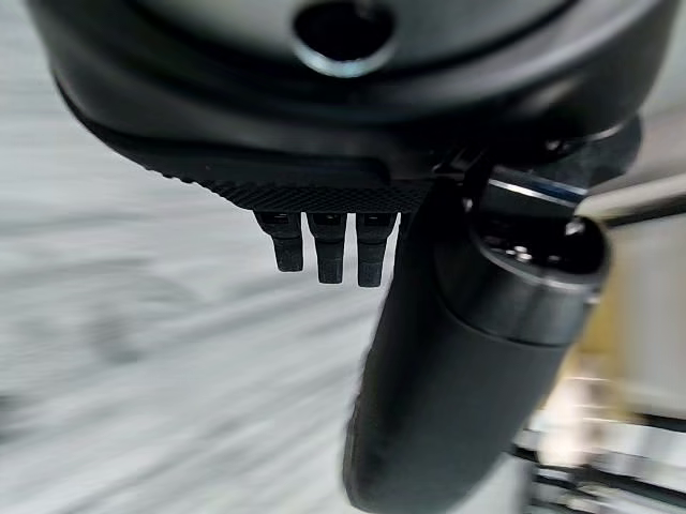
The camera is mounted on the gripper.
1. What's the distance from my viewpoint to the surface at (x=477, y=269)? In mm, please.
about 58 mm
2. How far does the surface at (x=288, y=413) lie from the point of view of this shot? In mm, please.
about 672 mm
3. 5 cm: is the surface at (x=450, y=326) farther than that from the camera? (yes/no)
yes
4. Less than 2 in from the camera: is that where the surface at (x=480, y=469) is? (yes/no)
no
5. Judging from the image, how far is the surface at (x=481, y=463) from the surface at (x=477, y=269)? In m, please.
about 0.052 m
